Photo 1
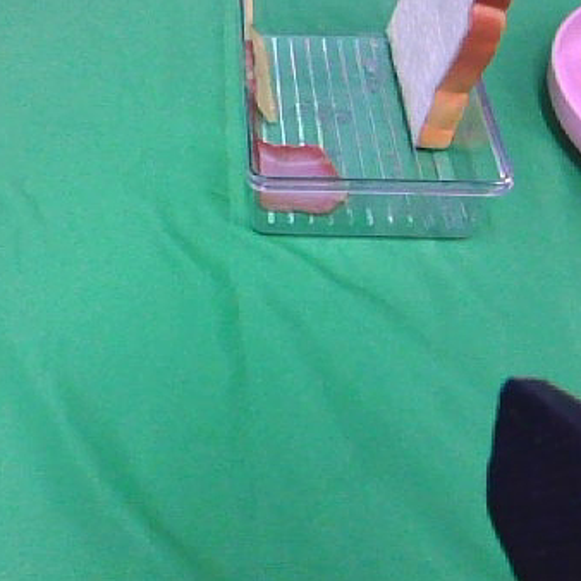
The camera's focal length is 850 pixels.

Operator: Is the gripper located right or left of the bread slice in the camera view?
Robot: Left.
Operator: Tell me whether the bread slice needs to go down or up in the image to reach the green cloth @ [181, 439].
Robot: Down.
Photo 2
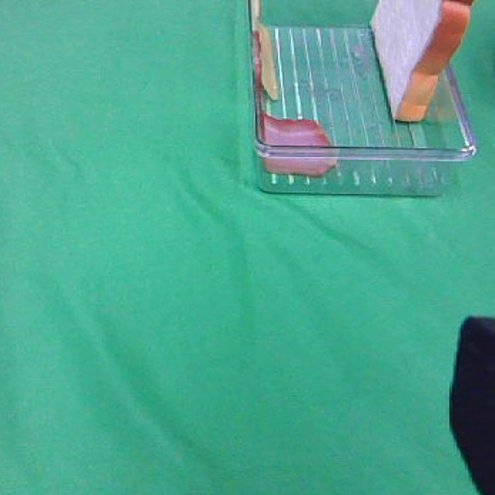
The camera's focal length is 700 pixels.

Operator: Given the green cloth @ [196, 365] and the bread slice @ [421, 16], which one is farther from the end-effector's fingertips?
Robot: The bread slice.
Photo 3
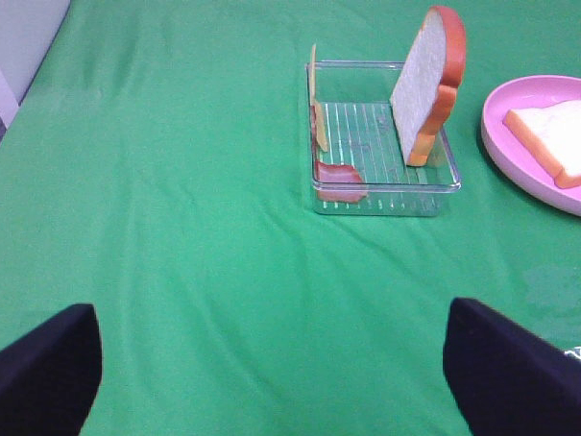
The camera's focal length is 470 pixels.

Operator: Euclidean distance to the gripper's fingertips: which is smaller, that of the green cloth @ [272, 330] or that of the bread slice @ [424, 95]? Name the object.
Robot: The green cloth.
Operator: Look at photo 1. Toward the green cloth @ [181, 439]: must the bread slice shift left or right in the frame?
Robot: Left.
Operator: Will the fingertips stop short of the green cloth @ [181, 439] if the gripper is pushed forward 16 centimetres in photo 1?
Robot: Yes.
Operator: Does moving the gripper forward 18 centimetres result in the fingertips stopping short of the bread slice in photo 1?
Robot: Yes.
